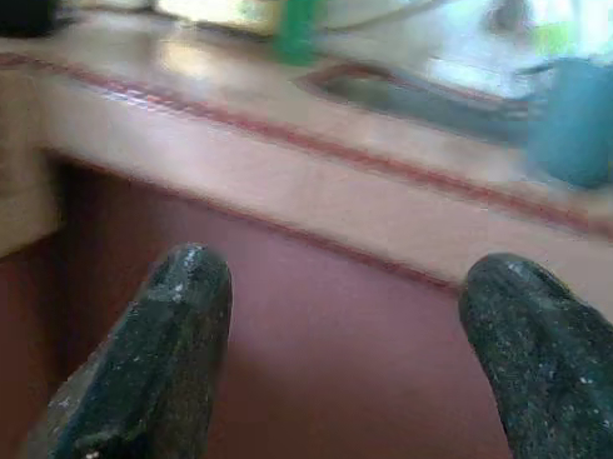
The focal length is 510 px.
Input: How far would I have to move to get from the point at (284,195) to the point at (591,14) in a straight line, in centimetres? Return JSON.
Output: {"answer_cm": 65.4}
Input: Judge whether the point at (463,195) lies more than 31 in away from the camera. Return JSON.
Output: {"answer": false}
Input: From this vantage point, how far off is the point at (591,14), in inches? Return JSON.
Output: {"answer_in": 30.1}
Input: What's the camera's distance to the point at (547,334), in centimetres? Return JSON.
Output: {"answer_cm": 7.3}
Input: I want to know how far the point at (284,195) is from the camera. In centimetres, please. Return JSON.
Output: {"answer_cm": 39.7}
